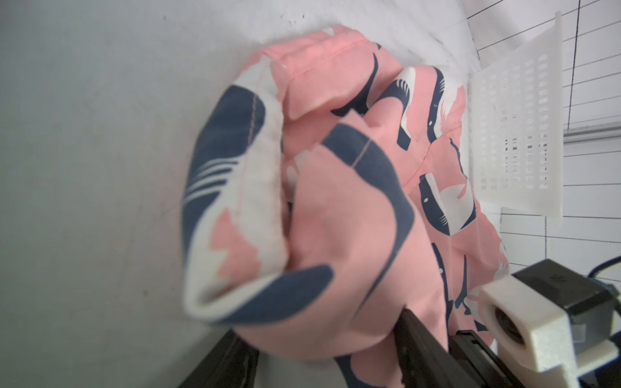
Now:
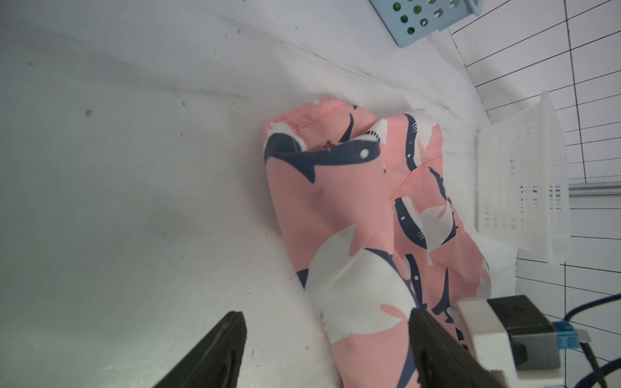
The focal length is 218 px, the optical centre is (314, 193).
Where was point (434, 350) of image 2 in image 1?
on the gripper
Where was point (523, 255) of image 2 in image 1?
[507, 211]
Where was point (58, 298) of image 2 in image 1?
out of view
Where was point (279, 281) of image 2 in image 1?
hidden
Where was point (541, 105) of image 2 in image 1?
[554, 33]
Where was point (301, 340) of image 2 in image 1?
out of view
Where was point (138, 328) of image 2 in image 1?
out of view
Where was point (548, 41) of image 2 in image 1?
out of view
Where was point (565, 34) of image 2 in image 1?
out of view
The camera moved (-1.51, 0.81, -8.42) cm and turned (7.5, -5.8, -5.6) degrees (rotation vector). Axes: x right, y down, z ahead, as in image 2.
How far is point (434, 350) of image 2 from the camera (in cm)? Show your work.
Same point in image 1: it moves with the camera, so can't triangulate
Depth by eye: about 7.1 cm
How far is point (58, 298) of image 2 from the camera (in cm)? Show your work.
Same point in image 1: out of view, so can't triangulate
Depth by eye: about 9.7 cm
